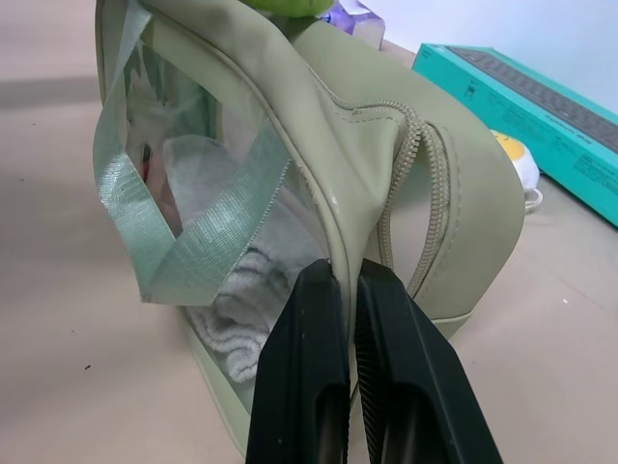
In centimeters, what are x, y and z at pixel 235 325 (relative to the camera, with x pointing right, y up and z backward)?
(-2.8, -3.8, -15.2)

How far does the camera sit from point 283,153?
0.097 m

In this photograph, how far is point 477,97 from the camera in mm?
444

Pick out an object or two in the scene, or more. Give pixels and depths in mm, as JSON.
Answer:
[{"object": "zipper", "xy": [437, 195], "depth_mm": 98}]

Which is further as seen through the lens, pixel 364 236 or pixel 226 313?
pixel 226 313

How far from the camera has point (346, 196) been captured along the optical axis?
0.281ft

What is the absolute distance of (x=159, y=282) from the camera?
0.416 feet

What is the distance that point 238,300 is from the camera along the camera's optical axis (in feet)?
0.489

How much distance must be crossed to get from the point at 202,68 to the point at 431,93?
0.076 m

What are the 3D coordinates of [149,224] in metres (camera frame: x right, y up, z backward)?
(-0.061, 0.003, -0.148)

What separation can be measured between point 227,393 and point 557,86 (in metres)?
0.545

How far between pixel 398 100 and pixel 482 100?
386 millimetres

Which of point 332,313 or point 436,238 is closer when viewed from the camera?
point 332,313

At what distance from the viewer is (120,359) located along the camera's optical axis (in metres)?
0.166

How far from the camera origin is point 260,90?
0.346ft

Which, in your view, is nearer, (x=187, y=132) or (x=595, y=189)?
(x=187, y=132)

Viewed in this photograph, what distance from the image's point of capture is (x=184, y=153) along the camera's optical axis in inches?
7.65

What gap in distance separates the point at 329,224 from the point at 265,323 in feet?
0.261
